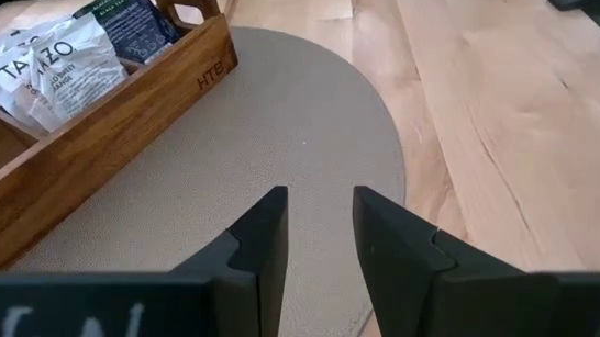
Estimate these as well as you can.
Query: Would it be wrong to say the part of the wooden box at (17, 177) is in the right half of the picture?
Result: Yes
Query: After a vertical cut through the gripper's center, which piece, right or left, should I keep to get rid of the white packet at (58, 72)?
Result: Right
